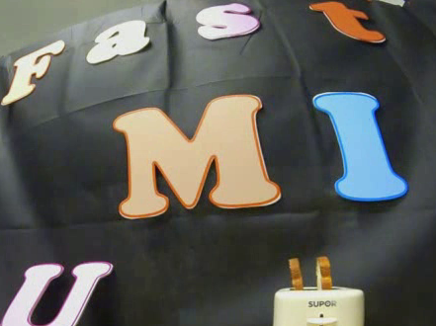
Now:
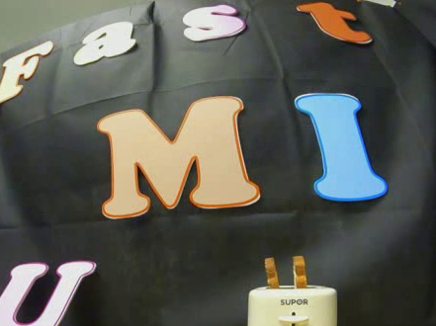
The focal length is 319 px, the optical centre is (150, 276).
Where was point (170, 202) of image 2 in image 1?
[189, 201]
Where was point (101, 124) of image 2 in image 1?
[117, 123]
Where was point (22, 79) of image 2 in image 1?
[34, 78]
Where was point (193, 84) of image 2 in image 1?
[209, 82]
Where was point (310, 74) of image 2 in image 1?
[327, 73]
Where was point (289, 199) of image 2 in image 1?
[310, 198]
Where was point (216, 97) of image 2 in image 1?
[233, 95]
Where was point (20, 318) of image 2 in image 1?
[34, 320]
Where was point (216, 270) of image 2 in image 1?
[237, 271]
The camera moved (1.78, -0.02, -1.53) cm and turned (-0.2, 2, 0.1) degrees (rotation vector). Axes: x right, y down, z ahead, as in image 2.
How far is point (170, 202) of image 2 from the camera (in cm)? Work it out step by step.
In image 1: (189, 201)
Lens distortion: too large to triangulate
Estimated depth ≈ 73.4 cm
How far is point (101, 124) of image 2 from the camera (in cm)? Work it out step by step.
In image 1: (117, 123)
Lens distortion: too large to triangulate
Estimated depth ≈ 80.4 cm
